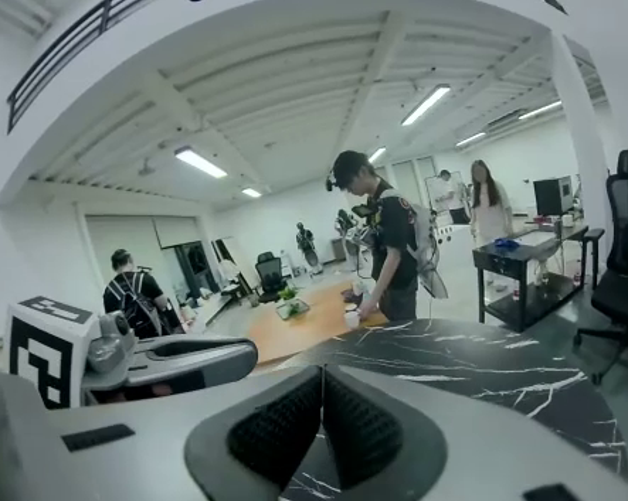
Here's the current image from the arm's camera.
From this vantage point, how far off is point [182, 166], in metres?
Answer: 2.98
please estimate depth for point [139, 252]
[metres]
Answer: 3.18
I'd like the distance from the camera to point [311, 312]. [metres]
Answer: 1.62
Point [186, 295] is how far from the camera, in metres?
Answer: 4.41
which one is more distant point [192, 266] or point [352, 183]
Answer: point [192, 266]
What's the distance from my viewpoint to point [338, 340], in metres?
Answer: 0.67
